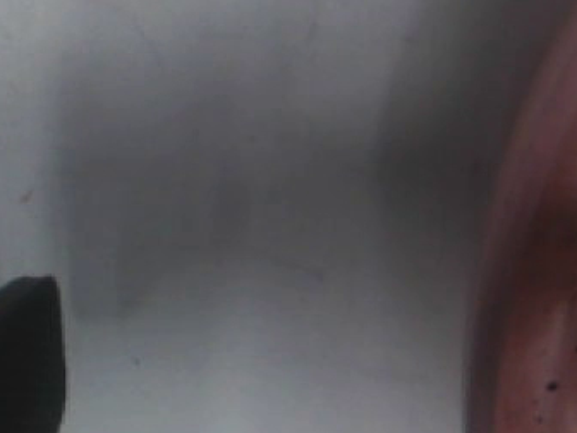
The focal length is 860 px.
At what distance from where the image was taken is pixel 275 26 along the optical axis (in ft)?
0.412

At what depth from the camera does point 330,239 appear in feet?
0.458

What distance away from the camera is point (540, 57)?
5.02 inches

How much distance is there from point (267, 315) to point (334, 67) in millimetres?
43

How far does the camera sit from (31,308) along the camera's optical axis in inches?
4.36

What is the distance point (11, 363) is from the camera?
0.107 meters

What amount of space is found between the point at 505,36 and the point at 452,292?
44mm

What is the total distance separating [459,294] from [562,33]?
0.046m

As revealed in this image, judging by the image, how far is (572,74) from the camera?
0.124 meters

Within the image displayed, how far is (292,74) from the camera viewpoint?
12.8 centimetres

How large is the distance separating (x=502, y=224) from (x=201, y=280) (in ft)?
0.161

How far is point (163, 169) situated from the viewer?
0.134m

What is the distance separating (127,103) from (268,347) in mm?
47

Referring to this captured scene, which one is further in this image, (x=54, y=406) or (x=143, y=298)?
(x=143, y=298)

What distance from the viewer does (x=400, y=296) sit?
14.4 centimetres

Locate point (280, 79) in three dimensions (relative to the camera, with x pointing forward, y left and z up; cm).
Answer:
(12.9, 0.1, 2.1)

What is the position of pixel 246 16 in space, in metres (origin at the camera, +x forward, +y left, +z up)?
(0.125, 0.006, 0.029)

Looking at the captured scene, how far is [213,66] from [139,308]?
0.042 m

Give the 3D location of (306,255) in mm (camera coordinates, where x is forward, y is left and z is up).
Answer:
(140, -3, -6)
